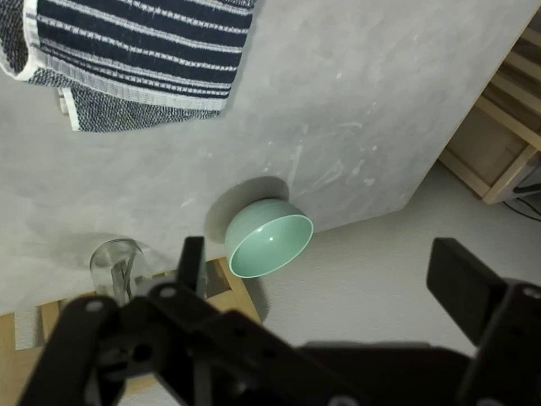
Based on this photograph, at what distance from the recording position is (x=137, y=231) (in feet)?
1.986

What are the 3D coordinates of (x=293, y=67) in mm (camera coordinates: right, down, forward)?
(28, -167, 515)

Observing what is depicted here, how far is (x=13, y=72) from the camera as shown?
11.90 inches

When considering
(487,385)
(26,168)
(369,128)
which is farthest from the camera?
(369,128)

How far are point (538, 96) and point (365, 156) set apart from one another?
75.1 cm

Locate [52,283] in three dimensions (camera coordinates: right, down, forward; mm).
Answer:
(-329, 122, 604)

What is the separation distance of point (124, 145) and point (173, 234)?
20.8 cm

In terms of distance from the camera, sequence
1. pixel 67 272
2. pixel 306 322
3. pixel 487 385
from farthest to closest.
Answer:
pixel 306 322 → pixel 67 272 → pixel 487 385

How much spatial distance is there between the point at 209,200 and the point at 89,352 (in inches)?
21.47

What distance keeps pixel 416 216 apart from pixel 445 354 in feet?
3.843

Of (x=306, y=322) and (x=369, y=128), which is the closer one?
(x=369, y=128)

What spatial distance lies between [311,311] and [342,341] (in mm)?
88

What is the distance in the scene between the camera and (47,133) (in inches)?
16.59

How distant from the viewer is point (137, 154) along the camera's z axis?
1.639 ft

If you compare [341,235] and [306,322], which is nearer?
[306,322]

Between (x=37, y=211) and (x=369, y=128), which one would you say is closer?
(x=37, y=211)

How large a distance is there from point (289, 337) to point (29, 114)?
25.58 inches

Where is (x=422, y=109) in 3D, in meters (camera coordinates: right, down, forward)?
(0.253, -0.157, 0.712)

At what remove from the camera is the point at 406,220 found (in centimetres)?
117.8

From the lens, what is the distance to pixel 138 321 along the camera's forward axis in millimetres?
109

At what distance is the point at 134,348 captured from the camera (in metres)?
0.110

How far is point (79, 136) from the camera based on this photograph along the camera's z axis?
0.442 meters

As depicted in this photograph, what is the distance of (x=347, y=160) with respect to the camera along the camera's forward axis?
2.382ft
